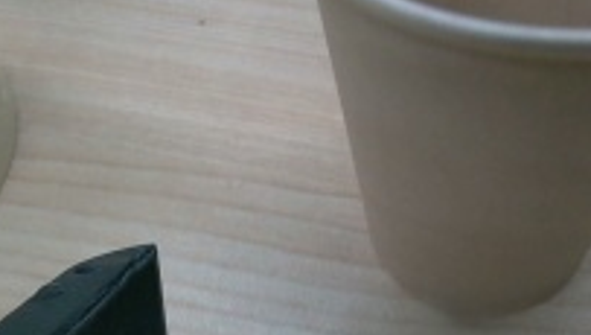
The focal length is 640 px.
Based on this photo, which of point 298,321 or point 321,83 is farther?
point 321,83

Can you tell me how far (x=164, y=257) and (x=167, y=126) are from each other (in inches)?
1.76

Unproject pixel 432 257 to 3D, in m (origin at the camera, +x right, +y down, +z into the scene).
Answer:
(0.027, 0.018, 0.121)

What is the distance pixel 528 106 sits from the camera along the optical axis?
0.08 metres

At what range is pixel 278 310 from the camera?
0.472ft

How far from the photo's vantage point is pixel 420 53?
78 mm

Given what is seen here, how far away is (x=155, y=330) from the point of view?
8.6cm

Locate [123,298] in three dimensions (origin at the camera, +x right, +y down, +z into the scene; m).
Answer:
(-0.021, 0.016, 0.079)

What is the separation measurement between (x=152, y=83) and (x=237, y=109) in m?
0.03

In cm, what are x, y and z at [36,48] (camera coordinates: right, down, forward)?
(-8.0, -3.7, 21.9)

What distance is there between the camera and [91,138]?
188 millimetres

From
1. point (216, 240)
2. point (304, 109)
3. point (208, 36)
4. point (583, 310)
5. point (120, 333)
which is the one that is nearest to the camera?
point (120, 333)

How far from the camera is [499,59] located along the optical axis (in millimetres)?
73

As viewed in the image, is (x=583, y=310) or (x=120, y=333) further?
(x=583, y=310)

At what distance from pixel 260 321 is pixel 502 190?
0.229ft

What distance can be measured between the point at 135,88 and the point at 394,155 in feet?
0.39

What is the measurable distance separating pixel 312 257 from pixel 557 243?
0.06 meters

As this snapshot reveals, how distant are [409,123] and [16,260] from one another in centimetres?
11.3

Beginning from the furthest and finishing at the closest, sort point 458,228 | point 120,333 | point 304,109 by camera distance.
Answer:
point 304,109
point 458,228
point 120,333

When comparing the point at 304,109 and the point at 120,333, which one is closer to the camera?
the point at 120,333

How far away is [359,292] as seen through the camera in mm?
144

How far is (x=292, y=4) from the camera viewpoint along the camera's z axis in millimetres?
220

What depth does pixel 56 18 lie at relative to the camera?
0.23 m
